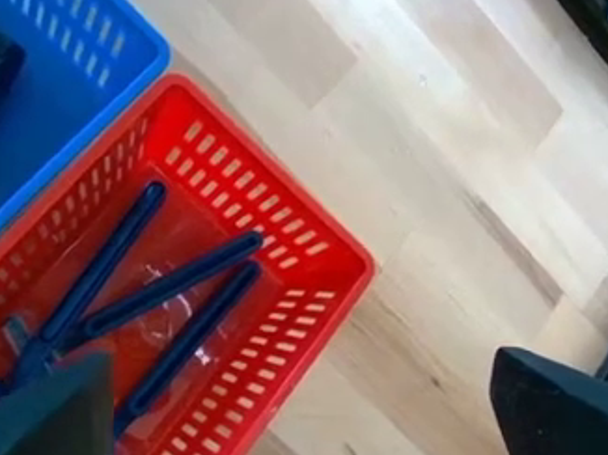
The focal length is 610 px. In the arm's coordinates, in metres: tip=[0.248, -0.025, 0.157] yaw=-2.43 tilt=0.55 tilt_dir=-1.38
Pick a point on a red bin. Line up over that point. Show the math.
Red bin: at (224, 396)
Going straight down, the gripper lands at: (176, 365)
Error right in the image ≈ 0.019 m
Error up in the image ≈ -0.013 m
Image right, in the arm's axes = (cos(yaw), sin(yaw)) = (cos(-2.43), sin(-2.43)) = (-0.757, -0.653)
Image up, in the arm's axes = (-sin(yaw), cos(yaw)) = (0.653, -0.757)
Move = error right × image right + error up × image up = 0.019 × (-0.757, -0.653) + (-0.013) × (0.653, -0.757) = (-0.023, -0.003) m
Goal = tip + move = (0.248, -0.025) + (-0.023, -0.003) = (0.225, -0.028) m
Distance to move = √((-0.023)² + (-0.003)²) = 0.023 m
Lined up to begin with (within 0.02 m)? 0.023 ≥ 0.02, so no
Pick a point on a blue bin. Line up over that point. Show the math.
Blue bin: at (49, 120)
Going straight down, the gripper lands at: (176, 365)
Error right in the image ≈ -0.056 m
Error up in the image ≈ 0.105 m
Image right, in the arm's axes = (cos(yaw), sin(yaw)) = (cos(-2.43), sin(-2.43)) = (-0.757, -0.653)
Image up, in the arm's axes = (-sin(yaw), cos(yaw)) = (0.653, -0.757)
Move = error right × image right + error up × image up = -0.056 × (-0.757, -0.653) + 0.105 × (0.653, -0.757) = (0.111, -0.043) m
Goal = tip + move = (0.248, -0.025) + (0.111, -0.043) = (0.359, -0.068) m
Distance to move = √(0.111² + (-0.043)²) = 0.119 m
Lined up to begin with (within 0.02 m)? 0.119 ≥ 0.02, so no
